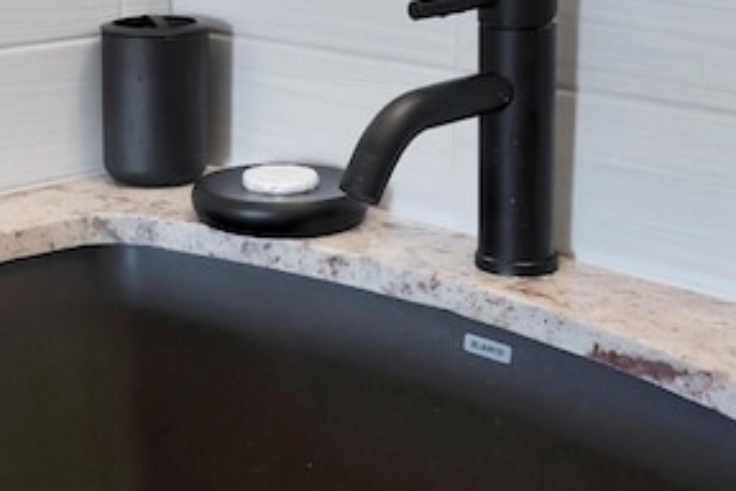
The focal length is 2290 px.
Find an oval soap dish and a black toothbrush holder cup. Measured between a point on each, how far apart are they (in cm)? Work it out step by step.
Oval soap dish: pixel (277, 200), depth ≈ 138.4 cm
Black toothbrush holder cup: pixel (154, 98), depth ≈ 147.4 cm
Gap in the image plane ≈ 9.9 cm
Depth gap = 147.4 - 138.4 = 9.0 cm
Distance = √(gap in the image plane² + depth gap²) = √(9.9² + 9.0²) = 13.4 cm
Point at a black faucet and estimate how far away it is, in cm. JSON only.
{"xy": [499, 113], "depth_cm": 129.3}
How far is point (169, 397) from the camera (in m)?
1.425
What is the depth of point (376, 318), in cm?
134.2
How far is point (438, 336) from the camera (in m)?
1.311
